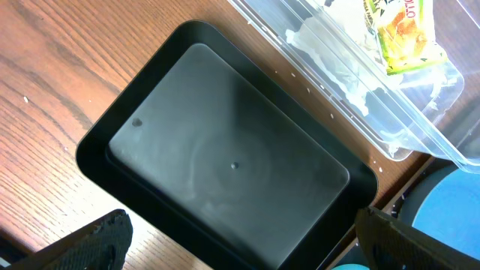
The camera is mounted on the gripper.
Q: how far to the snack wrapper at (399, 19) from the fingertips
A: 0.261 m, roughly.
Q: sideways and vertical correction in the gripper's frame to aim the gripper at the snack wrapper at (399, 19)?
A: You'd move 0.157 m right and 0.071 m up.
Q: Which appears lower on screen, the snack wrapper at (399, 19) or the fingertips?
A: In the photo, the fingertips appear lower than the snack wrapper at (399, 19).
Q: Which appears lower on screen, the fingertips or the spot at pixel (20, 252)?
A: In the frame, the spot at pixel (20, 252) appears lower than the fingertips.
